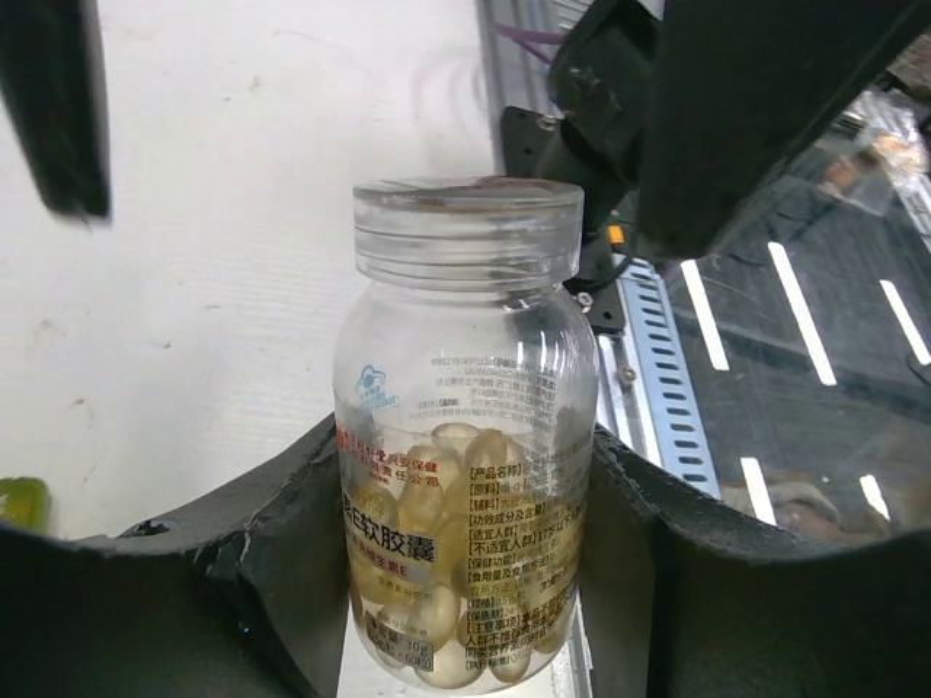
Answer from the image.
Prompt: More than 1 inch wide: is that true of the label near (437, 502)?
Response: Yep

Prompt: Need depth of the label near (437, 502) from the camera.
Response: Close to 9.3 centimetres.

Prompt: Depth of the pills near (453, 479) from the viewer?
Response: The depth is 9.2 centimetres.

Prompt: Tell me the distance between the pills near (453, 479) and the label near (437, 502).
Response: About 0.5 centimetres apart.

